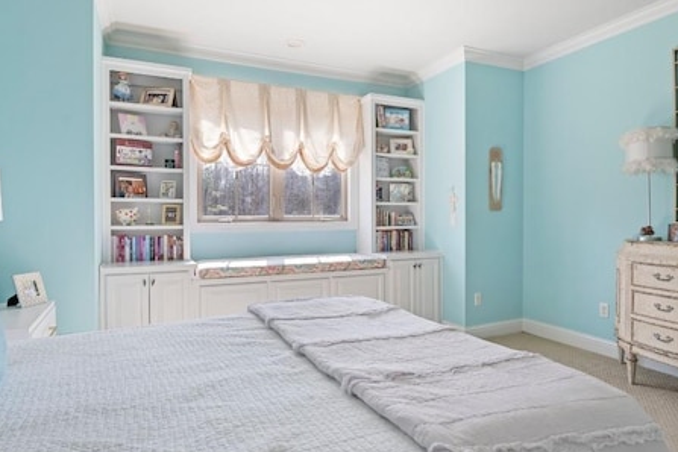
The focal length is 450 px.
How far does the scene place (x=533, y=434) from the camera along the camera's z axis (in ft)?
2.98

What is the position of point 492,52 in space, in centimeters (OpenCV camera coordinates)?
(145, -164, 422)

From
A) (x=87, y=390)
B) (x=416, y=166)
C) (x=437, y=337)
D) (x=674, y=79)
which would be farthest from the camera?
(x=416, y=166)

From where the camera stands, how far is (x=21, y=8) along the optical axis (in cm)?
281

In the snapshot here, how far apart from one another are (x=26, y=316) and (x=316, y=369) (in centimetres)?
177

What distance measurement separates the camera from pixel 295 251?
453 centimetres

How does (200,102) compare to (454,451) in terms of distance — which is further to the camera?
(200,102)

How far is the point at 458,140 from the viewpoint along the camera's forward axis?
426 centimetres

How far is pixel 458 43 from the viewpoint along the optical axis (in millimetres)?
4021

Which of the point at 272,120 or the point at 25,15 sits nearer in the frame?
the point at 25,15

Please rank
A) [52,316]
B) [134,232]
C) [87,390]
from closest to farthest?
[87,390]
[52,316]
[134,232]

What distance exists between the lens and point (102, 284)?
325 centimetres

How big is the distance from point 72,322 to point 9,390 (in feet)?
6.49

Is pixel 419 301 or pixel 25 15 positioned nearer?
pixel 25 15

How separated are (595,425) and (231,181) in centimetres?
381

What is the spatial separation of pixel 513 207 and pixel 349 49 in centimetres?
220

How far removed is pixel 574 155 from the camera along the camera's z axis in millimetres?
3937

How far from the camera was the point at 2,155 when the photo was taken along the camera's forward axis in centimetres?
278

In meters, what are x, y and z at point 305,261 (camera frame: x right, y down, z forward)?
(-0.29, 0.31, 3.97)

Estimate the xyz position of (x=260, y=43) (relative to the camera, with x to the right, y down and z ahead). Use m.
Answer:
(-0.69, -1.61, 4.00)

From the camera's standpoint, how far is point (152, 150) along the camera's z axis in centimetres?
392

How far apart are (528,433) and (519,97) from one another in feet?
13.7

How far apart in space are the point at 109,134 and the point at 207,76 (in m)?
1.03
